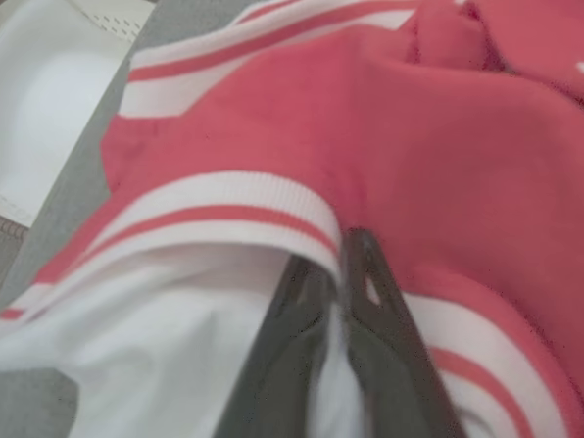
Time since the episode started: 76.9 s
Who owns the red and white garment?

Can't tell from the photo.

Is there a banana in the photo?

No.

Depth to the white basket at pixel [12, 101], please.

0.504 m

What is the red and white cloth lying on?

A grey surface.

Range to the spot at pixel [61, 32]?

0.514 m

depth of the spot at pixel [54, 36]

0.514 m

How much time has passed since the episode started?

76.9 seconds have passed since the episode started.

